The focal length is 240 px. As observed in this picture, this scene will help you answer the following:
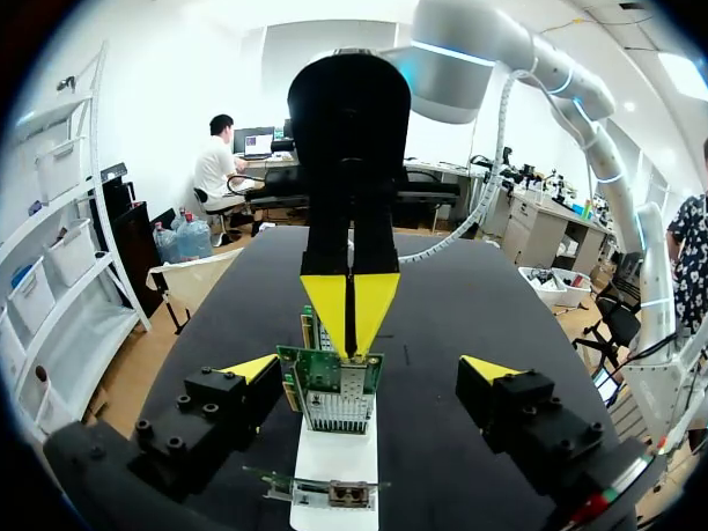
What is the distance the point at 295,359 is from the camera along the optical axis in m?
0.141

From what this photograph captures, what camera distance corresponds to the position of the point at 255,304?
38.5 cm

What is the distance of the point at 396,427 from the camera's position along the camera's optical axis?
0.732 feet

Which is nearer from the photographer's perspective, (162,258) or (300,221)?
(162,258)

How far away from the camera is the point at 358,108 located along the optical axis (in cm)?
11.4

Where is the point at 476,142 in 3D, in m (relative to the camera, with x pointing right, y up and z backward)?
(1.476, 1.527, -2.449)

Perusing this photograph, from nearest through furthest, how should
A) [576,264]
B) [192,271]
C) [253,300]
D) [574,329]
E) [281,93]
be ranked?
[253,300]
[192,271]
[574,329]
[576,264]
[281,93]

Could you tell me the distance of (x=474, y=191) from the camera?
92.01 inches

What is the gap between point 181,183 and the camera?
1936mm

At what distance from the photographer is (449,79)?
183 millimetres

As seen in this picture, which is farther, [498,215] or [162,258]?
[498,215]

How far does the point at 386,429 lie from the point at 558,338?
1.204ft

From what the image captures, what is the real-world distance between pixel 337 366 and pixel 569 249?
2.426 meters

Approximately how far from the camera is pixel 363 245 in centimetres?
12.7

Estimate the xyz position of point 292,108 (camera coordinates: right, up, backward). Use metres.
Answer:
(-0.036, 0.089, -0.114)

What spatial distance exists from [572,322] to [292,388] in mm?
2245

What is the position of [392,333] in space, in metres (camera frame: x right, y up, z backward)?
(0.057, -0.102, -0.351)

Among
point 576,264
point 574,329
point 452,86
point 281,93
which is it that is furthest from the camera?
point 281,93

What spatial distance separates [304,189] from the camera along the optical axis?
0.148m

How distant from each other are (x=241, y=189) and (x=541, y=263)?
273.2cm

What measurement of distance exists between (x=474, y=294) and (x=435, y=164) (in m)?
2.310

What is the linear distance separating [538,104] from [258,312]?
357.8 centimetres

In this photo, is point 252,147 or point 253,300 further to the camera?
point 252,147
